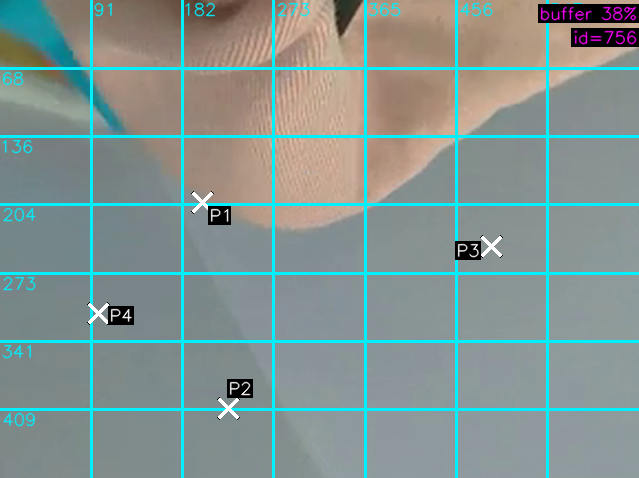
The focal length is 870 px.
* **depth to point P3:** 74.4 centimetres
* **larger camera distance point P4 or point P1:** point P1
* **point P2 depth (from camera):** 77.9 centimetres
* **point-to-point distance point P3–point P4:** 33.4 centimetres
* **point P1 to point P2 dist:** 24.1 centimetres
